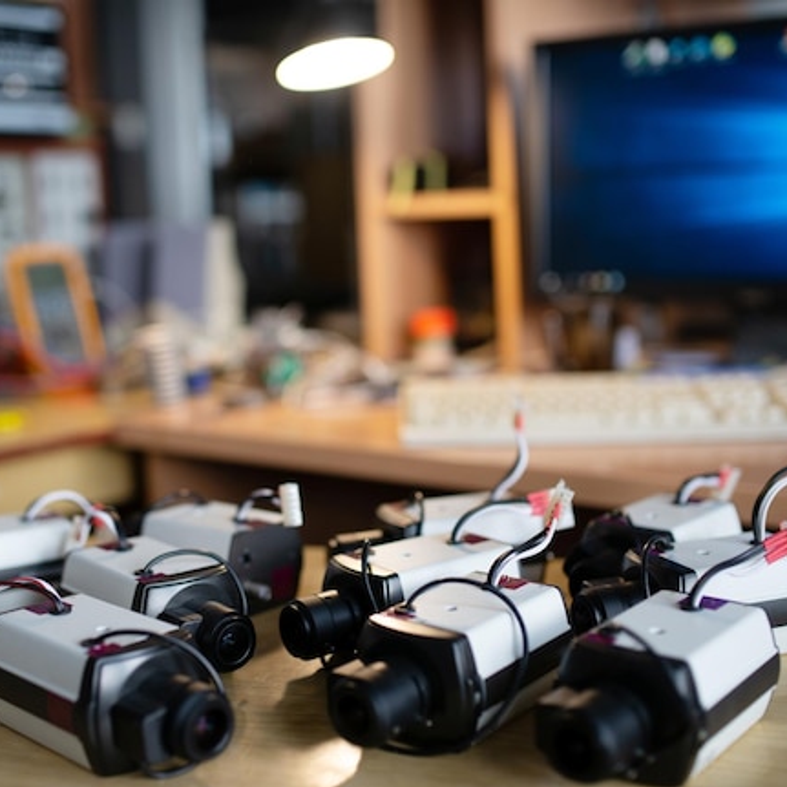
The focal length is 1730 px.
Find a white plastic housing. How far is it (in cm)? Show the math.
Position in the image: (705, 654)
Opposite edges: (652, 596), (762, 714)
Size in pixels = sqrt((762 - 652)^2 + (714 - 596)^2) = 161 px
Physical size: about 8.4 cm
Distance from the camera = focal length * physical size / size in pixels = 1730 * 8.4 / 161 = 90.3 cm
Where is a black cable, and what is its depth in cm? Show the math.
Position in the image: (512, 685)
Opposite edges: (466, 749), (490, 583)
Size in pixels = sqrt((490 - 466)^2 + (749 - 583)^2) = 168 px
Physical size: about 8.9 cm
Distance from the camera = focal length * physical size / size in pixels = 1730 * 8.9 / 168 = 91.6 cm
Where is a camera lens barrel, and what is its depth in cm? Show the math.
Position in the image: (172, 722)
Opposite edges: (112, 725), (232, 716)
Size in pixels = sqrt((232 - 112)^2 + (725 - 716)^2) = 120 px
Physical size: about 6.2 cm
Distance from the camera = focal length * physical size / size in pixels = 1730 * 6.2 / 120 = 89.4 cm
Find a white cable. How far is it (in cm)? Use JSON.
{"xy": [771, 501], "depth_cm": 108.2}
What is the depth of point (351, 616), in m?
1.00
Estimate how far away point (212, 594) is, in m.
1.04
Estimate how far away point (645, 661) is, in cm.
86.9
